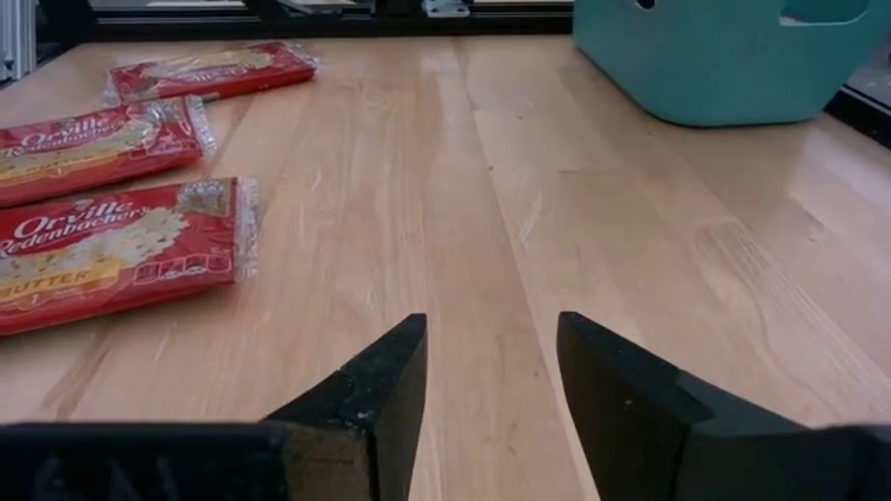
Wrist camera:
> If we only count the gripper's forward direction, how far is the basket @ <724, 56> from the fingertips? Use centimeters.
24.1 centimeters from the fingertips.
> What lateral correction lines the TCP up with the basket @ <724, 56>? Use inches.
Roughly 7.1 inches to the right for the basket @ <724, 56>.
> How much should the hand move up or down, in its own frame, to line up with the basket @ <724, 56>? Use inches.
The gripper's vertical error to the basket @ <724, 56>, expressed in its own frame, is 2.9 inches up.
